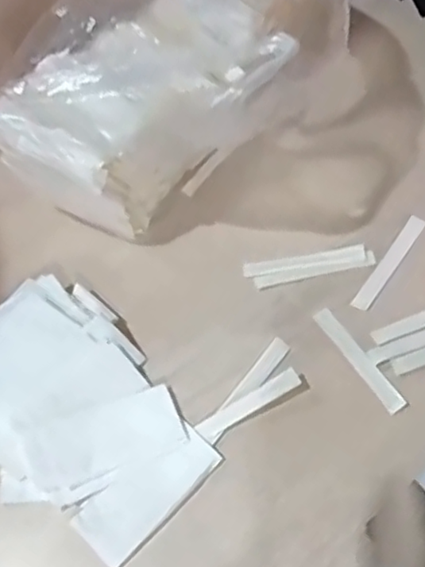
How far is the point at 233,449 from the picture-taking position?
41.1 cm

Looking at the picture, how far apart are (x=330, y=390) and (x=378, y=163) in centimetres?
19.6

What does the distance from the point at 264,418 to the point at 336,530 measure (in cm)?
8.8

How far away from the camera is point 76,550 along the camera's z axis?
1.303ft

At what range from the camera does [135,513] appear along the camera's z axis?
403mm

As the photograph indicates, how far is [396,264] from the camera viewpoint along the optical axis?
459 mm

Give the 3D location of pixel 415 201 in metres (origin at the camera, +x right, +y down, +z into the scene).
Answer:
(0.154, -0.062, 0.476)

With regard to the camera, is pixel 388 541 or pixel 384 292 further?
pixel 384 292

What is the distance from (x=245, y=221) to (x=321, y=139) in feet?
0.33

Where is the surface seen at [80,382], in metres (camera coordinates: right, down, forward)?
(-0.088, 0.068, 0.431)

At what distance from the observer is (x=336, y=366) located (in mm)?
431

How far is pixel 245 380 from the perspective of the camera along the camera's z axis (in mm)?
436

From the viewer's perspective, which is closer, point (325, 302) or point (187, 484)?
point (187, 484)

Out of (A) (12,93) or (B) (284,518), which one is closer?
(B) (284,518)

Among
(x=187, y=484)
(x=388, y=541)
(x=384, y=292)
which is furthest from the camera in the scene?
(x=384, y=292)

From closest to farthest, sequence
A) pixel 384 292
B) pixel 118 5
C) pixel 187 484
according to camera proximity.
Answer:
pixel 187 484
pixel 384 292
pixel 118 5

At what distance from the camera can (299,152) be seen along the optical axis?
533 mm

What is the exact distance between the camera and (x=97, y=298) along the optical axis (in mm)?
481

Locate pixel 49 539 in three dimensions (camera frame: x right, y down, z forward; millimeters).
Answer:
(-105, 166, 403)

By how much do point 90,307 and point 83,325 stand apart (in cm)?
2.4

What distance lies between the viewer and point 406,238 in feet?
1.52

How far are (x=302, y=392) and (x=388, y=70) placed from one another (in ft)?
0.96

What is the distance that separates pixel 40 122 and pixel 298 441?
0.901ft
